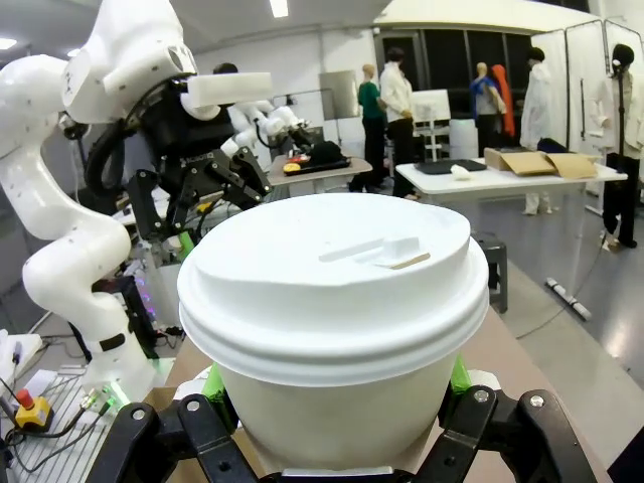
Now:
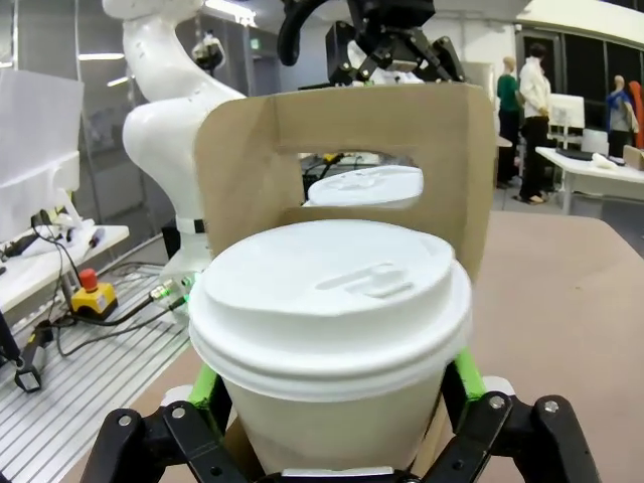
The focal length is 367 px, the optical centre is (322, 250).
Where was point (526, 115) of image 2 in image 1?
[390, 119]
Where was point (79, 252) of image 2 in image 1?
[7, 369]
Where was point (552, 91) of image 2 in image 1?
[415, 89]
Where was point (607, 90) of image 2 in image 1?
[470, 77]
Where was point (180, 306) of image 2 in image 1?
[107, 410]
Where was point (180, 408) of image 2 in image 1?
on the gripper
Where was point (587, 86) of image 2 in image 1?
[450, 75]
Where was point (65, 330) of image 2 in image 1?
[20, 446]
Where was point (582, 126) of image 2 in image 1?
[448, 117]
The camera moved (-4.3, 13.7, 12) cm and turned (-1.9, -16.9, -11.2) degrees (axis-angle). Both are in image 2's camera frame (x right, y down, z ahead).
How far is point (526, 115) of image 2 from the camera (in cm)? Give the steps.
Same point in image 1: (390, 119)
Lens distortion: too large to triangulate
Estimated depth ≈ 332.5 cm
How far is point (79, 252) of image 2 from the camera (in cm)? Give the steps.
Same point in image 1: (7, 369)
Lens distortion: too large to triangulate
Estimated depth ≈ 74.4 cm
